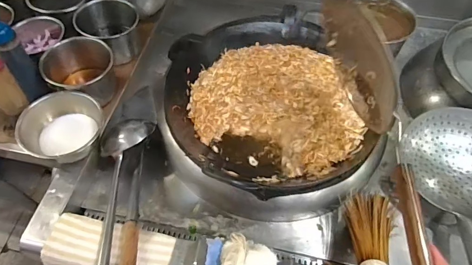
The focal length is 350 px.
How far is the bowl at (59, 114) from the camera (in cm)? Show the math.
Endpoints: (15, 126), (103, 126)
True span ≈ 19.2 cm
Span in the image = 103 - 15 = 88 px
Distance from the camera = focal length × true span / span in the image = 350 × 19.2 / 88 = 76.4 cm
